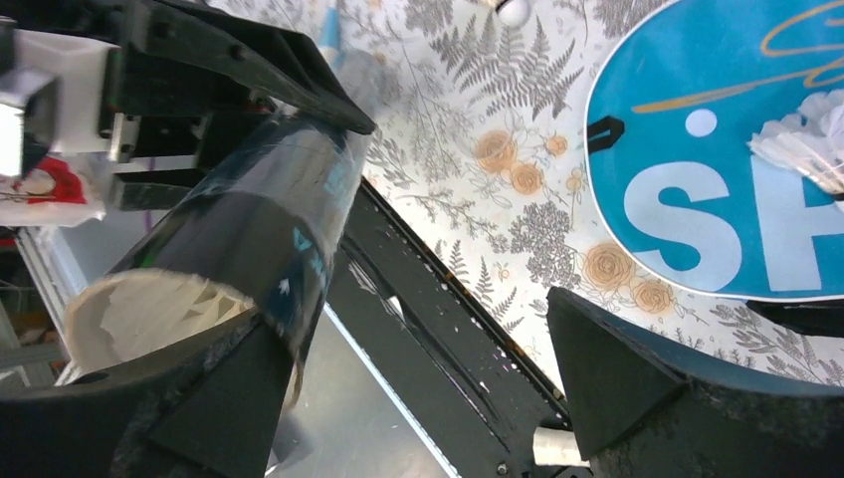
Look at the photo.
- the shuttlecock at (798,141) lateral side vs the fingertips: right
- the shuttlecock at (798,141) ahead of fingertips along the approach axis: 0.135 metres
